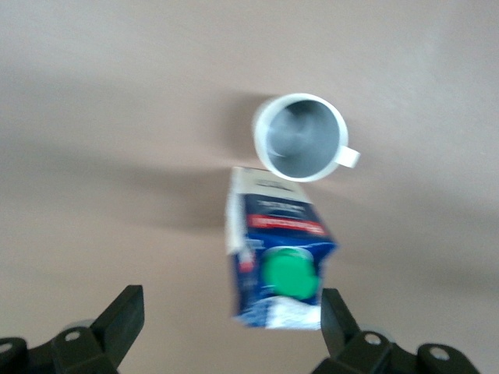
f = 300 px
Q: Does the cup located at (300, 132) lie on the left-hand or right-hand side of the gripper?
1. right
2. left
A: 1
